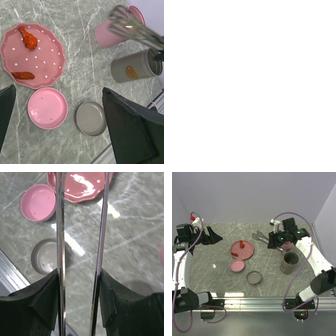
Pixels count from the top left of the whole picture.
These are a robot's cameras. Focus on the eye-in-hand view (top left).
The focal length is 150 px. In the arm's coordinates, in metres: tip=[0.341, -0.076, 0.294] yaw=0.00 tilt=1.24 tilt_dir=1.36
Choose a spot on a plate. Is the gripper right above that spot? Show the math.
Plate: pixel (45, 61)
Going straight down, the gripper lands at: (3, 106)
Gap right in the image ≈ 0.102 m
Gap up in the image ≈ 0.138 m
Image right, in the arm's axes = (cos(yaw), sin(yaw)) = (cos(0.00), sin(0.00)) = (1.000, 0.000)
Image up, in the arm's axes = (-sin(yaw), cos(yaw)) = (0.000, 1.000)
Move = gap right × image right + gap up × image up = 0.102 × (1.000, 0.000) + 0.138 × (0.000, 1.000) = (0.102, 0.138) m
Target = tip + move = (0.341, -0.076) + (0.102, 0.138) = (0.443, 0.062) m
Length of the move = √(0.102² + 0.138²) = 0.172 m
Lined up (within 0.02 m)? 0.172 ≥ 0.02, so no
